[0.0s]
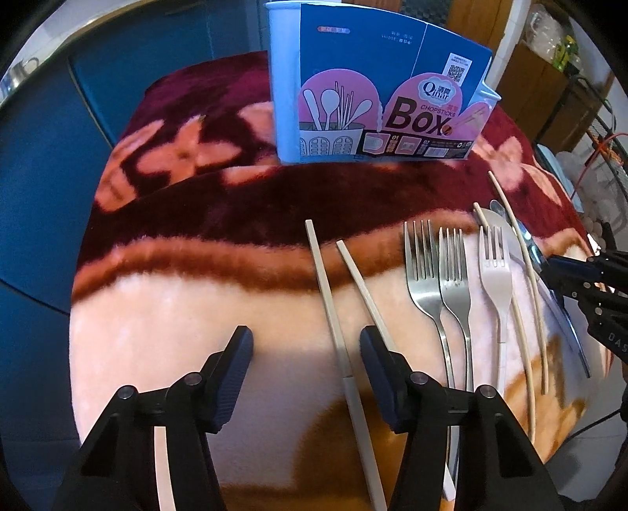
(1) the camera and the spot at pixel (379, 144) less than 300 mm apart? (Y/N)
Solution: Y.
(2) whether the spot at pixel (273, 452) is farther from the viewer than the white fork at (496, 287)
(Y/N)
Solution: N.
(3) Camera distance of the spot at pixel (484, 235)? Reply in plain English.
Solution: It's 139 mm away.
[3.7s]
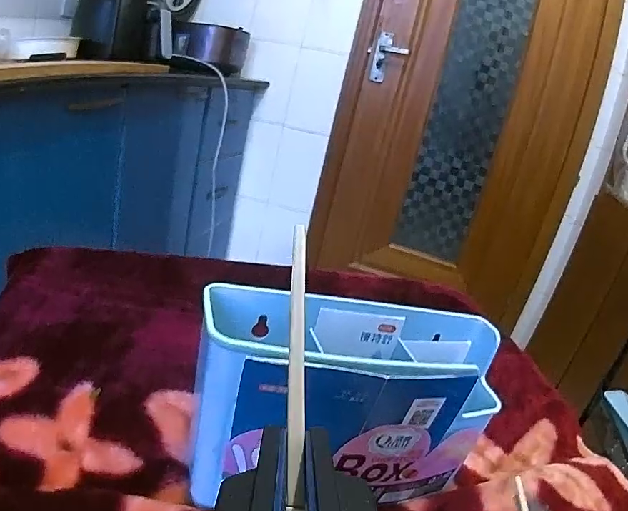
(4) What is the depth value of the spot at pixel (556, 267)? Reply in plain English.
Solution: Depth: 1424 mm.
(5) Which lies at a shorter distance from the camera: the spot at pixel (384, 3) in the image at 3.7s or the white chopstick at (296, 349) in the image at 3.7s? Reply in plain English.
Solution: Looks like the white chopstick at (296, 349) in the image at 3.7s.
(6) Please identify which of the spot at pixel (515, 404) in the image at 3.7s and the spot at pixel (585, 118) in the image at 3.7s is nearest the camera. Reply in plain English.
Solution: The spot at pixel (515, 404) in the image at 3.7s, it seems.
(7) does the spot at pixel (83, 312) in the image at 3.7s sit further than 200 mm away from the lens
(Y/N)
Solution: Y.
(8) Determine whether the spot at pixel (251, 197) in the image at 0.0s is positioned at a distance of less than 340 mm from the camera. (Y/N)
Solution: Y.
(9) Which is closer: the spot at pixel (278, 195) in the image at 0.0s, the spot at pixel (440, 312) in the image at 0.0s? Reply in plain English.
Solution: The spot at pixel (440, 312) in the image at 0.0s is the nearer one.
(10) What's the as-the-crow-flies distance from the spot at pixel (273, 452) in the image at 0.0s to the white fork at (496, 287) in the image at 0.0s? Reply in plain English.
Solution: roughly 164 mm
